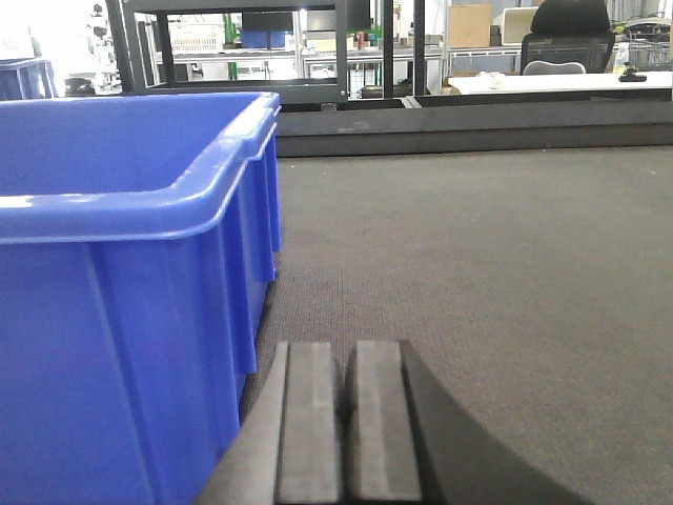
> How far off is the surface at 503,436 from the surface at 292,290?
[A] 11.7 centimeters [B] 24.2 centimeters
[B] 24.2 centimeters
> How long would a straight line from the surface at 635,465 to the surface at 221,256 be?
[A] 25.0 centimeters [B] 43.9 centimeters
[A] 25.0 centimeters
> Give me the depth of the surface at 221,256.
[A] 24.6 centimeters [B] 4.1 centimeters [C] 13.5 centimeters [D] 7.5 centimeters
[A] 24.6 centimeters
> Can you tell how far the surface at 503,436 is from the camera?
[A] 53.9 centimeters [B] 95.5 centimeters [C] 30.4 centimeters
[C] 30.4 centimeters
